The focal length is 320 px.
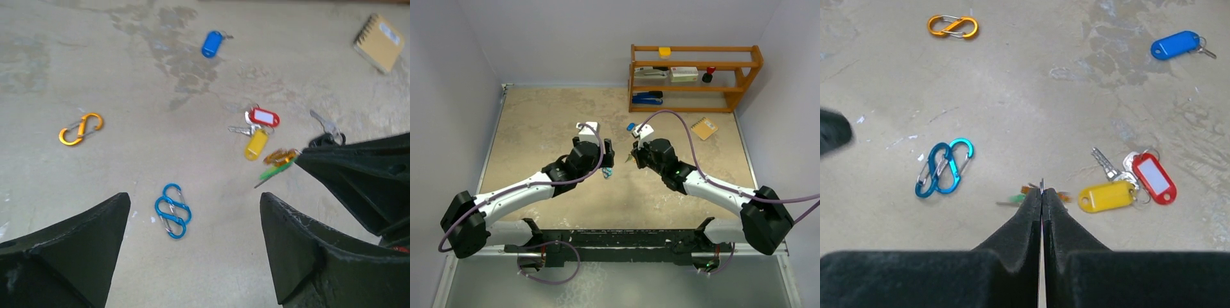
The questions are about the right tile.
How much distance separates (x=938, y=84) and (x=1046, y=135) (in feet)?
0.377

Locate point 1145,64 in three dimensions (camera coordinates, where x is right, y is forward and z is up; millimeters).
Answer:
(116, 301, 86)

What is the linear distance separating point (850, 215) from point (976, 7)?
0.233 m

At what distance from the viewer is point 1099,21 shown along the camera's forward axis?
12.50 inches

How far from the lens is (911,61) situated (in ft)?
1.054

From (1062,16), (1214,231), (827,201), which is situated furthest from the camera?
(1062,16)

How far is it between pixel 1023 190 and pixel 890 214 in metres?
0.118

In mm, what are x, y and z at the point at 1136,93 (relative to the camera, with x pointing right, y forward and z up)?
(104, 294, 56)

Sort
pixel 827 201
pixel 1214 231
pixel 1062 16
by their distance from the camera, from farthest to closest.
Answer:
pixel 1062 16
pixel 827 201
pixel 1214 231

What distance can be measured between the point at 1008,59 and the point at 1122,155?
0.469 ft

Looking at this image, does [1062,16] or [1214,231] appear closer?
[1214,231]

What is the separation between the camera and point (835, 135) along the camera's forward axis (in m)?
0.111

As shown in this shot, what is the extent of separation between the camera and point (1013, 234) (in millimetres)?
90

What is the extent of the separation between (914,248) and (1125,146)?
20.3cm

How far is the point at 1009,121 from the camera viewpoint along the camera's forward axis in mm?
297

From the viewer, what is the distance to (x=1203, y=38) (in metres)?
0.303

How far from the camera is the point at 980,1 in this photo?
0.334 metres

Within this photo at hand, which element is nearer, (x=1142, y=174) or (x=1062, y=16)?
(x=1142, y=174)

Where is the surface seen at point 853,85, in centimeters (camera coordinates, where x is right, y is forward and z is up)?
(-16.6, 31.9, 6.6)

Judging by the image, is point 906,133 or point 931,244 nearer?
point 931,244

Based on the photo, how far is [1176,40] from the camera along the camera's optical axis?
0.300 meters

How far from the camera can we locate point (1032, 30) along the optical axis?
1.051 feet
